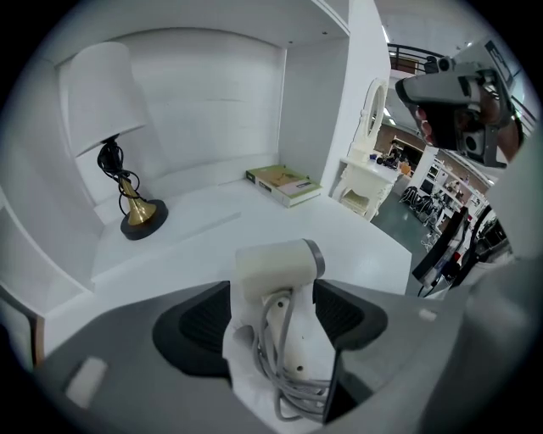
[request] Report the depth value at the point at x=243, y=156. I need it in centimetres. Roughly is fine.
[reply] about 44 centimetres
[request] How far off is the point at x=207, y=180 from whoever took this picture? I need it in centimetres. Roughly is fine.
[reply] about 39 centimetres
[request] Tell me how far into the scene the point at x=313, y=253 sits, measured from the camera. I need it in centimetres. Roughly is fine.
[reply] about 17 centimetres
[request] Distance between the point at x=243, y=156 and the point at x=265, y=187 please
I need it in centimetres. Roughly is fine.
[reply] about 16 centimetres
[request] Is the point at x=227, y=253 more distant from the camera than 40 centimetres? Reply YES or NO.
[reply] NO
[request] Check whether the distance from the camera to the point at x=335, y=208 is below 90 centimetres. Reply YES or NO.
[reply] YES
